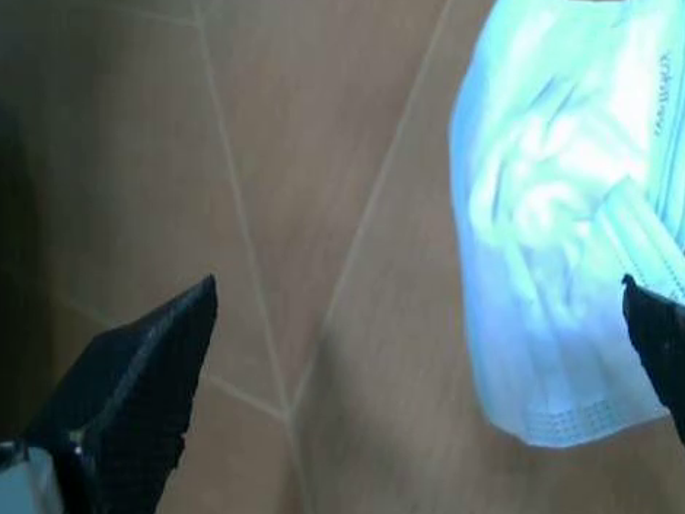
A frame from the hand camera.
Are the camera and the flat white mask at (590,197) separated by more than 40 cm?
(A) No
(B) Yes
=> (A) No
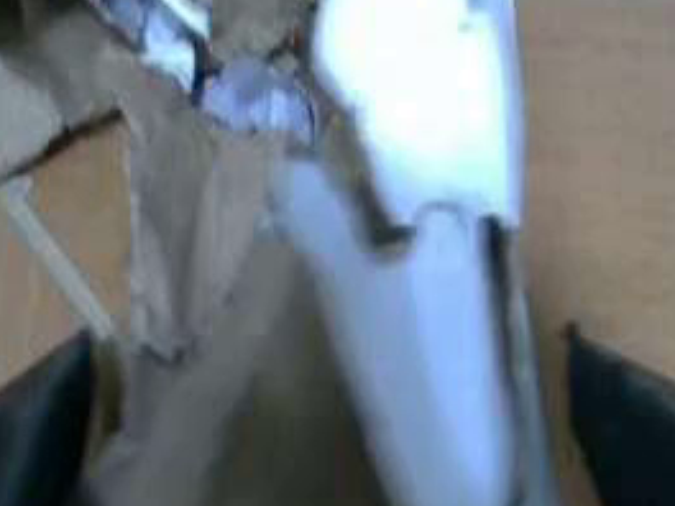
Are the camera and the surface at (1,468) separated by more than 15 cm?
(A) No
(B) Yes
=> (A) No
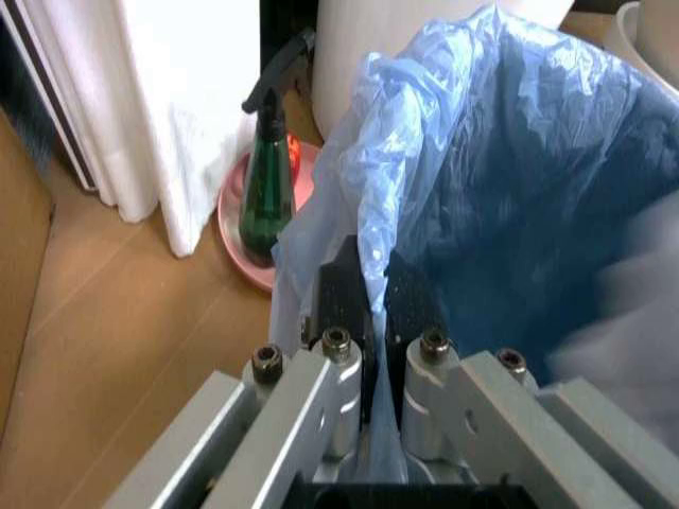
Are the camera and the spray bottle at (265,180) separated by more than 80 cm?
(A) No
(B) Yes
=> (A) No
